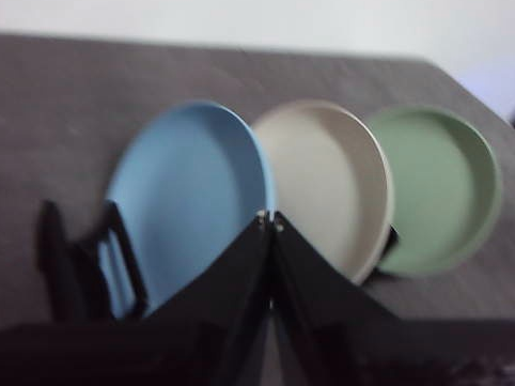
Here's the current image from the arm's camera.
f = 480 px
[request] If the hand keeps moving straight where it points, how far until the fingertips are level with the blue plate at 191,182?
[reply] 270 mm ahead.
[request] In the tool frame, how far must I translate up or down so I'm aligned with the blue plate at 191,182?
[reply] Shift 121 mm down.
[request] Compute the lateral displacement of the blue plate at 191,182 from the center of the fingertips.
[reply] Close to 69 mm to the left.
